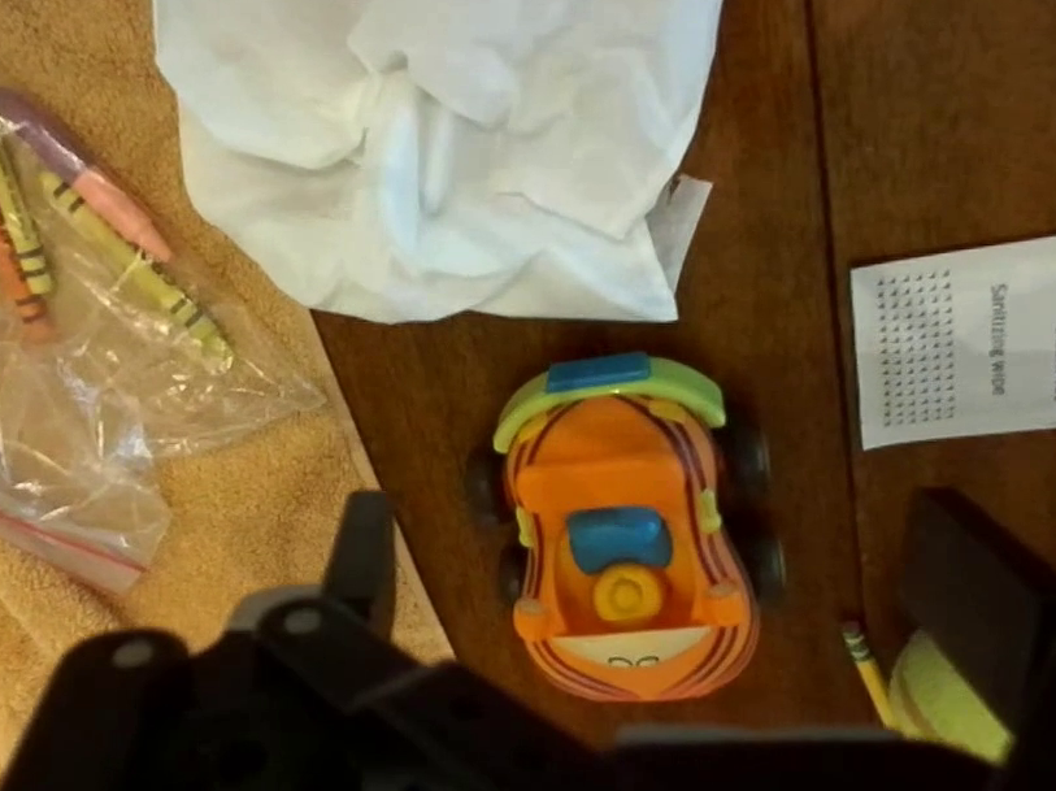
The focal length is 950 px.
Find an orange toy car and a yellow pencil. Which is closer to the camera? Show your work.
Orange toy car: pixel (604, 466), depth: about 27.7 cm
Yellow pencil: pixel (864, 661), depth: about 35.4 cm
Depths: 27.7 < 35.4
Closer to the camera: orange toy car
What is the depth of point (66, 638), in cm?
40.0
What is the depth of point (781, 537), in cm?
34.4
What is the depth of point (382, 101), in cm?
26.2
